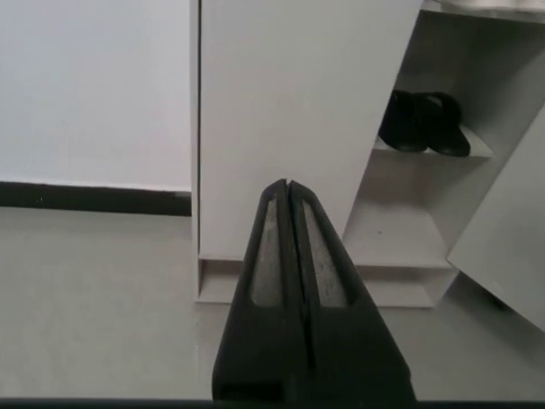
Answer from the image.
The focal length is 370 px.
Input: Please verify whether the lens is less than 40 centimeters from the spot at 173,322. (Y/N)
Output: N.
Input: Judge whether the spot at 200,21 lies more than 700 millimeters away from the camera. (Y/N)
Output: N.
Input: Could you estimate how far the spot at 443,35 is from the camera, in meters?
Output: About 0.684 meters.
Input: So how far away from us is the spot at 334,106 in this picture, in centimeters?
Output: 46.0 centimeters from the camera.
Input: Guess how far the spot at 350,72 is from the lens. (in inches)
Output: The camera is 17.1 inches from the spot at 350,72.
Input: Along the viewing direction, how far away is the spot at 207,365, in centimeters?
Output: Roughly 61.8 centimeters from the viewpoint.
